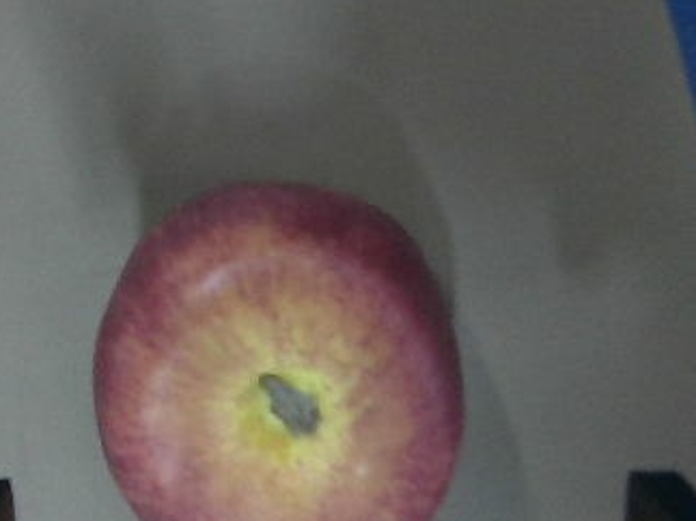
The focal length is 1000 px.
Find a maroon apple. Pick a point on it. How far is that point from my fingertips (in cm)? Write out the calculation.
Where the fingertips would meet: at (313, 496), depth ≈ 16.0 cm
Maroon apple: at (281, 405), depth ≈ 18.7 cm
Forward = object depth − fingertip depth = 18.7 − 16.0 = 2.7 cm
Right of the fingertips ≈ -0.4 cm
Down from the fingertips ≈ -0.7 cm
Straight-line distance = √(forward² + right² + down²) = √(2.7² + (-0.4)² + (-0.7)²) = 2.8 cm
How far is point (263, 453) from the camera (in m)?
0.189
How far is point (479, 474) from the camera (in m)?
0.218
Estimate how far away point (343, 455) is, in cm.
18.7
